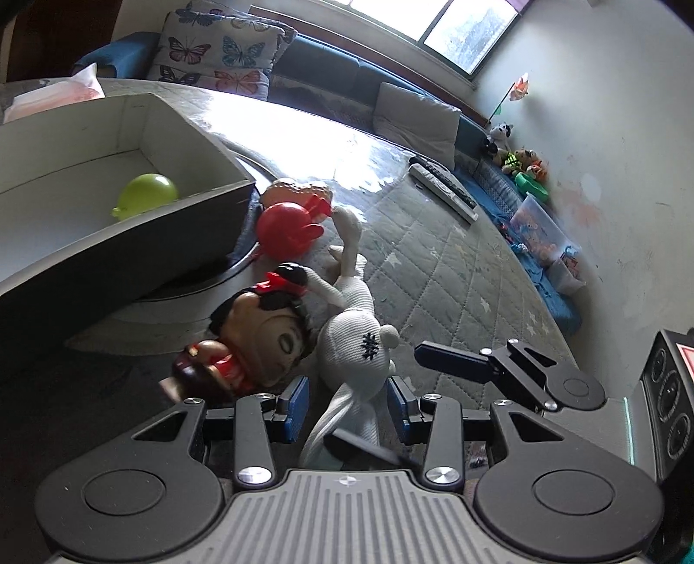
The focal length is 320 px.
I'd like to know which is nearer the camera: the spot at (x=286, y=329) or the spot at (x=214, y=437).
[A] the spot at (x=286, y=329)
[B] the spot at (x=214, y=437)
[B] the spot at (x=214, y=437)
I'd like to know which is nearer the camera: the spot at (x=463, y=251) or the spot at (x=604, y=155).
[A] the spot at (x=604, y=155)
[B] the spot at (x=463, y=251)
[B] the spot at (x=463, y=251)
I'd like to know which is nearer the camera: the spot at (x=368, y=218) or the spot at (x=499, y=108).
[A] the spot at (x=499, y=108)
[B] the spot at (x=368, y=218)
[B] the spot at (x=368, y=218)
please estimate depth for the spot at (x=178, y=339)
[A] 83 mm
[B] 38 mm
[C] 391 mm
[D] 180 mm
[D] 180 mm
The spot at (x=499, y=108) is how far from the spot at (x=178, y=339)?
[A] 747 mm
[B] 1438 mm
[C] 388 mm
[D] 2767 mm
[D] 2767 mm
